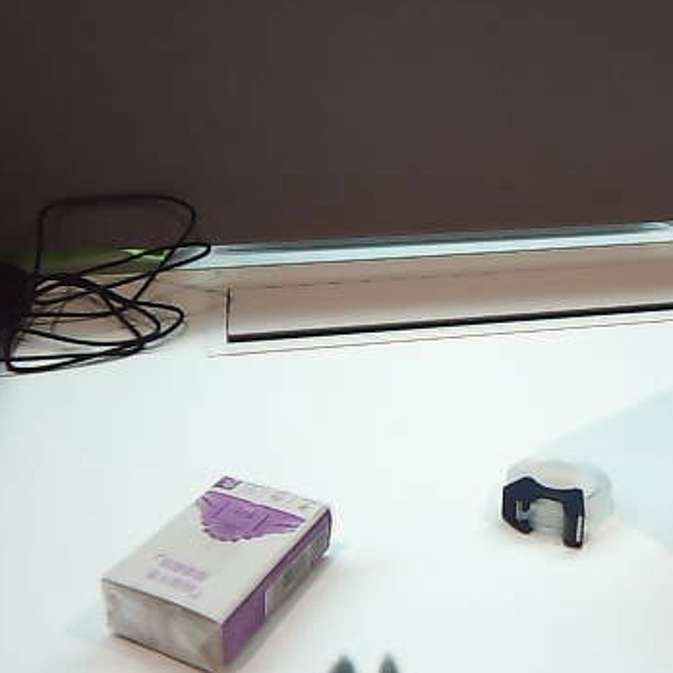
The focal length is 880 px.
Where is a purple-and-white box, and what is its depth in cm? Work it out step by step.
Location: (207, 581)
Endpoints: (143, 645), (281, 491)
Size in pixels = √((281 - 143)² + (645 - 491)²) = 207 px
Real size ≈ 7.8 cm
Depth = focal length · real size / size in pixels = 880 · 7.8 / 207 = 33.2 cm
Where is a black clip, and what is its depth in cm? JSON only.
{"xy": [525, 490], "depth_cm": 39.5}
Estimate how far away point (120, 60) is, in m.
0.593
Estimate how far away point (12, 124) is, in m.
0.601
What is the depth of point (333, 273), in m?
0.680
